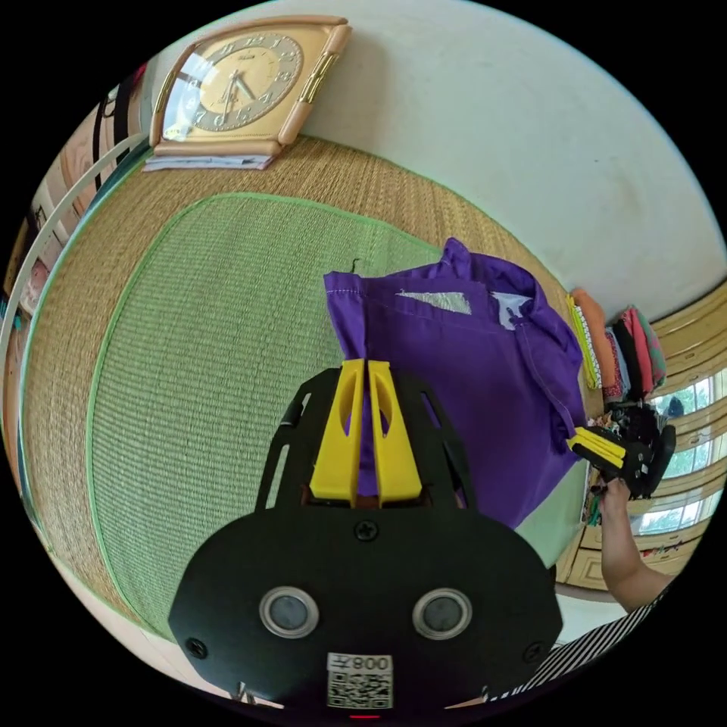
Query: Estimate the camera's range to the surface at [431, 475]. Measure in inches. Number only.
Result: 3
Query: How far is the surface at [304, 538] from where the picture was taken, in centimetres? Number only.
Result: 4
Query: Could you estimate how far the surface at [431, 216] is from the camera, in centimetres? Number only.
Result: 34
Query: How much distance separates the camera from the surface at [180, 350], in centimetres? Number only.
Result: 16
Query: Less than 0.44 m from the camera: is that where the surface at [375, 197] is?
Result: Yes
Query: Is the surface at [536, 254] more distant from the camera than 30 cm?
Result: Yes
